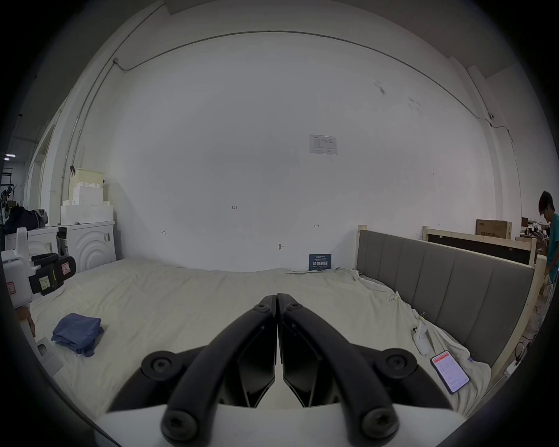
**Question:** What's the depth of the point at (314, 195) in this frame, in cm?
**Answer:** 119.7 centimeters

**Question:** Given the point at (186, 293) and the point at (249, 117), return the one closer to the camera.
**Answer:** the point at (186, 293)

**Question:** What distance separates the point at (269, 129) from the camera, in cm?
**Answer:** 115.0 centimeters

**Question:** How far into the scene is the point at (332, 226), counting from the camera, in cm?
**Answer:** 121.5 centimeters

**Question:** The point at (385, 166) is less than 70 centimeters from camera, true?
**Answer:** no

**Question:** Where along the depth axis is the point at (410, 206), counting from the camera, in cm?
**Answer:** 123.1 centimeters

